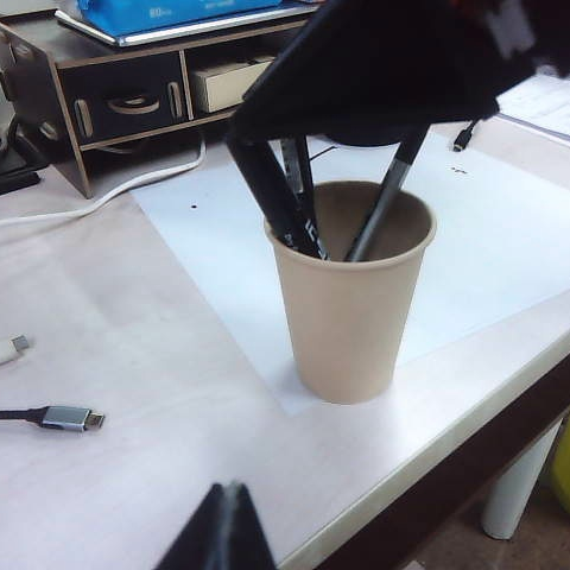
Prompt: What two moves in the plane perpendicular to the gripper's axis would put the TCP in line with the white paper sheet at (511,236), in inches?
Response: Right: 7 inches / down: 3 inches

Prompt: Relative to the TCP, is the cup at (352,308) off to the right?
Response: Yes

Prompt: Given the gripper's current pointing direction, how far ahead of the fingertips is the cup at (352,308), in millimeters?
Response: About 128 millimeters

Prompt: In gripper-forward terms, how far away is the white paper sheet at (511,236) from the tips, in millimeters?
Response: About 296 millimeters

